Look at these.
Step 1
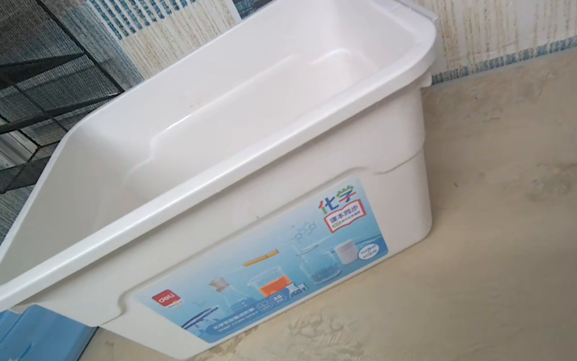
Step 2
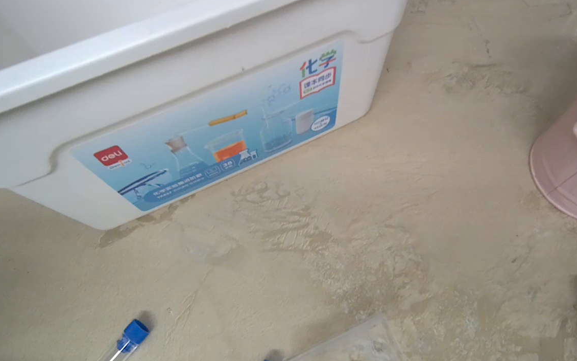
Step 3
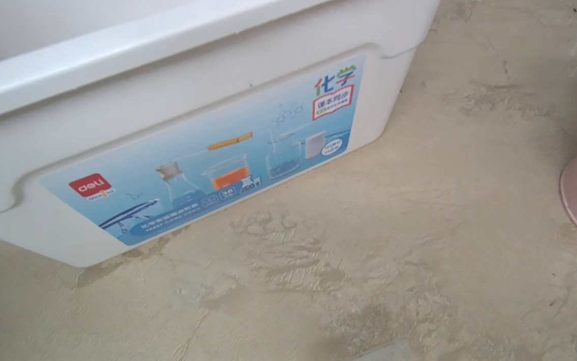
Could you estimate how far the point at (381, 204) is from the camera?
280 mm
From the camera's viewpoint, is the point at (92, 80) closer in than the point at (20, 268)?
yes
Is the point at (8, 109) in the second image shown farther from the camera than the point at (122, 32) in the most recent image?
yes
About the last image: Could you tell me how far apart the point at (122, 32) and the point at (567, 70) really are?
404 mm
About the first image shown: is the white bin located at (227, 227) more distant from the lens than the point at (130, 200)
no
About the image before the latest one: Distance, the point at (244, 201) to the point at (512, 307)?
233 mm
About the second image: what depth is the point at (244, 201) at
313 mm
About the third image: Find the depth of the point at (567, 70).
338 mm
